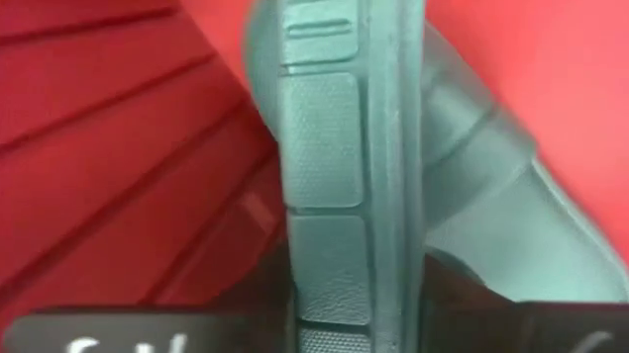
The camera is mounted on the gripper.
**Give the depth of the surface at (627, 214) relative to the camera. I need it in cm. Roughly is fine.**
19 centimetres or so.

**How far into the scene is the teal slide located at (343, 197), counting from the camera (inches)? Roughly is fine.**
Roughly 3 inches.

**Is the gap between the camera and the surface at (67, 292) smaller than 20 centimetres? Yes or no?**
yes

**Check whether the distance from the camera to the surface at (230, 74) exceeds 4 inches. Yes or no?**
yes

